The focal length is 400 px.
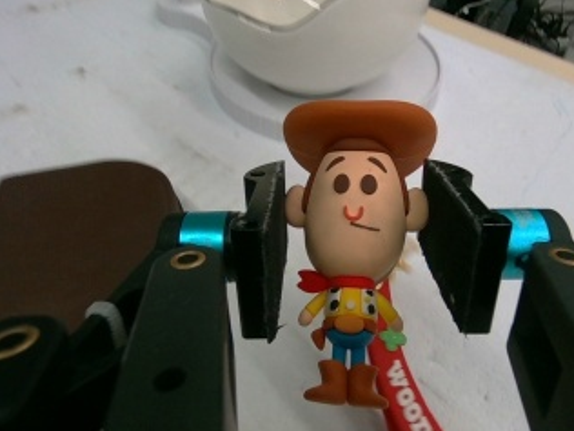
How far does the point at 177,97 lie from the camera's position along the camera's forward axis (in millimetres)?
274

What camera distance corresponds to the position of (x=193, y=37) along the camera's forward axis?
1.067 ft

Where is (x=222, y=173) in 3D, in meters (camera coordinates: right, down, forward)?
(-0.036, -0.024, 0.227)

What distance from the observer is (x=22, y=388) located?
0.050m

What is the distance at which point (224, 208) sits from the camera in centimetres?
21.1

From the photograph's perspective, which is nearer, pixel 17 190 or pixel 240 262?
pixel 240 262

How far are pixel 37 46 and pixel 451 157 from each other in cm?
31.8

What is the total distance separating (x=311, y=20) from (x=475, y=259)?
0.150 metres

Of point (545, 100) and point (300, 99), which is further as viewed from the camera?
point (545, 100)

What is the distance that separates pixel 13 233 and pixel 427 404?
175 mm

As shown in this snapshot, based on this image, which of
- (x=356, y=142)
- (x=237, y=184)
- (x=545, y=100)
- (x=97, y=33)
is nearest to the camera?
(x=356, y=142)

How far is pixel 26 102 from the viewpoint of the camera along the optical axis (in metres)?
0.275

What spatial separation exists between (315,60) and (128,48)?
181 mm

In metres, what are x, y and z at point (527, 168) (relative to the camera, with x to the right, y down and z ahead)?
(0.145, -0.028, 0.224)

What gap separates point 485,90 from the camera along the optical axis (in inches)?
10.86

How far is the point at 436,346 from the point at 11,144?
0.852 ft

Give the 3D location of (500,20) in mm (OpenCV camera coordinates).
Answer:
(779, -710, 1367)

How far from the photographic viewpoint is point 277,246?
0.309 feet

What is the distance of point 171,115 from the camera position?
262 millimetres

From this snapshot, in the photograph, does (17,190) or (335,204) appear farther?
(17,190)

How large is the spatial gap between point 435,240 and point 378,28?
13.8 cm

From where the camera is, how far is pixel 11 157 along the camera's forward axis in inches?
9.49

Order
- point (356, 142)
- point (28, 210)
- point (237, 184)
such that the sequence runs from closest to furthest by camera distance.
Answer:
point (356, 142) < point (28, 210) < point (237, 184)
